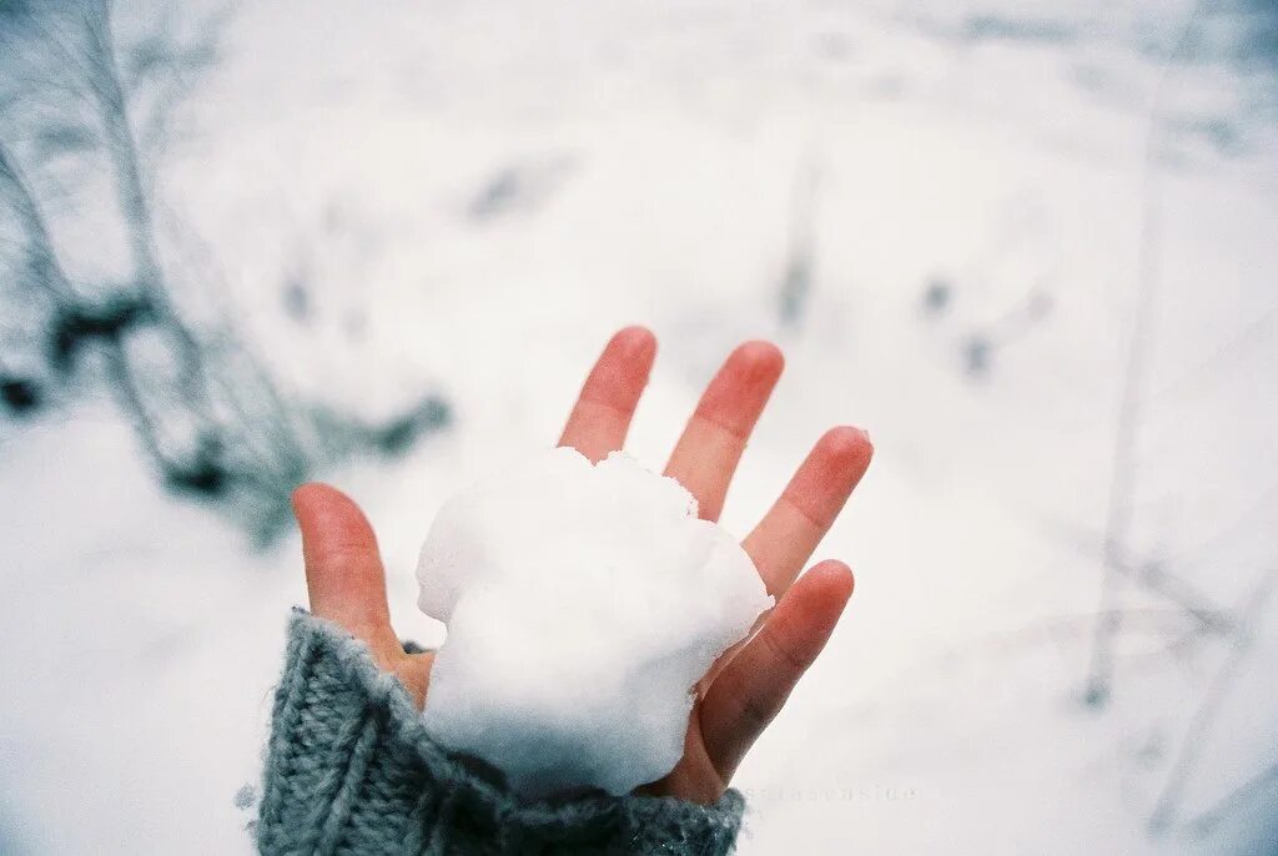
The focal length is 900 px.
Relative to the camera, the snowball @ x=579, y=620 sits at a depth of 19 cm.
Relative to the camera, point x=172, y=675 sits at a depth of 27 cm.
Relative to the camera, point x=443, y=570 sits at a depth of 21 cm.
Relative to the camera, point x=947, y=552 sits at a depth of 29 cm.
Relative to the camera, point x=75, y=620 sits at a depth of 27 cm.
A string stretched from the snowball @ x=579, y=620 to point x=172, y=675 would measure 15 cm.
